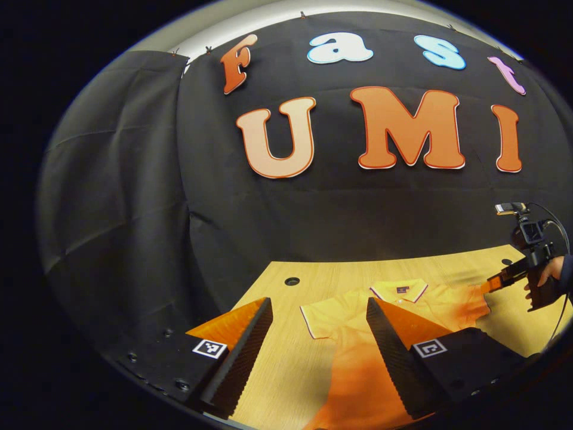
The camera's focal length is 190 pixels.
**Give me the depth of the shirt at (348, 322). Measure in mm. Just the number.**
399

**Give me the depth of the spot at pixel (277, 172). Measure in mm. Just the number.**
697

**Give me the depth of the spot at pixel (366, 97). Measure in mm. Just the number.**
485

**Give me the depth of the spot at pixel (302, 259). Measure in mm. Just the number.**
782

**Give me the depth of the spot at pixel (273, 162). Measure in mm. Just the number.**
692

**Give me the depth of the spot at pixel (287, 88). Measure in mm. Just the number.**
582

